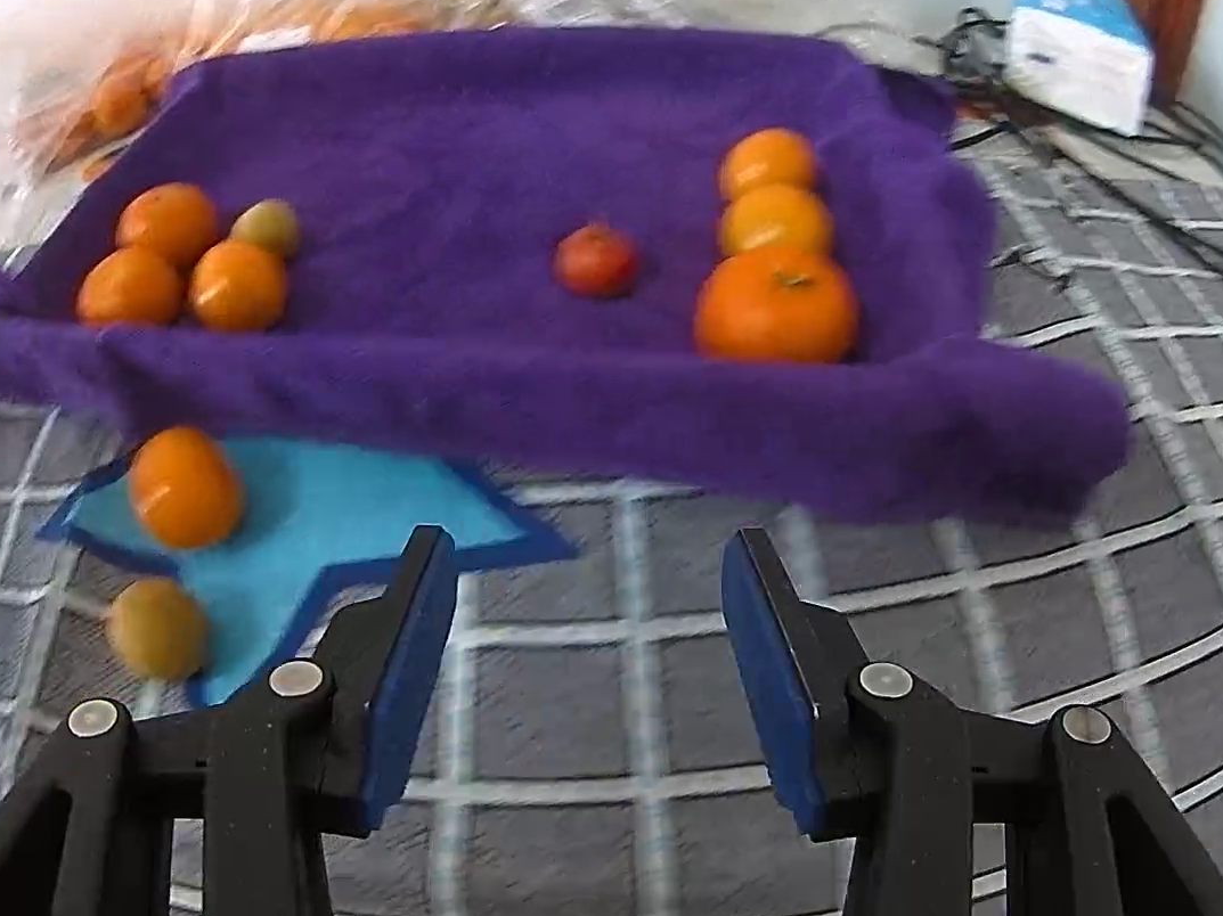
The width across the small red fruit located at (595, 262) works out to 3 cm.
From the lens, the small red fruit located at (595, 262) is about 22 cm away.
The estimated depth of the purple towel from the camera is 28 cm.
